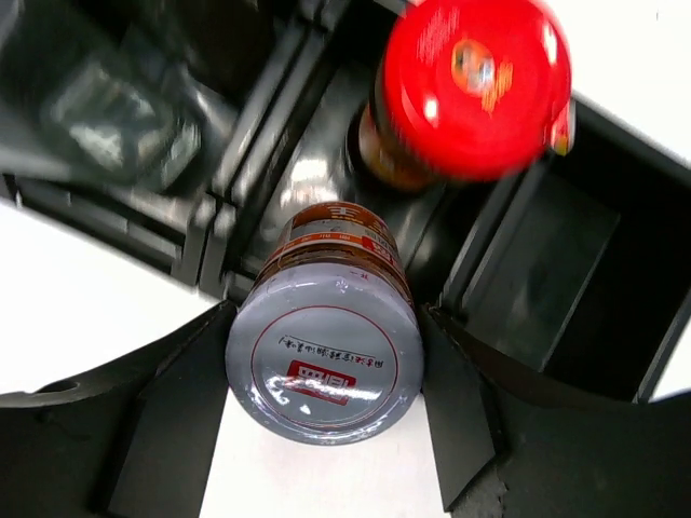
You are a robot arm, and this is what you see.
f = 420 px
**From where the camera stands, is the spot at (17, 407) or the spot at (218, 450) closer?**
The spot at (17, 407)

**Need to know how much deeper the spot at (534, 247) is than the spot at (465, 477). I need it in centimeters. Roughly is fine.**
20 centimetres

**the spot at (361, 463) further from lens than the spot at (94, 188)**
Yes

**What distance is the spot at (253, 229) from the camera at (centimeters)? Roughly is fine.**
25 centimetres

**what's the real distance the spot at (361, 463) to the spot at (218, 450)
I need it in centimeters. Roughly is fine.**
10 centimetres

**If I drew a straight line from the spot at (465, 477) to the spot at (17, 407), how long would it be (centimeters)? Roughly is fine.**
8 centimetres

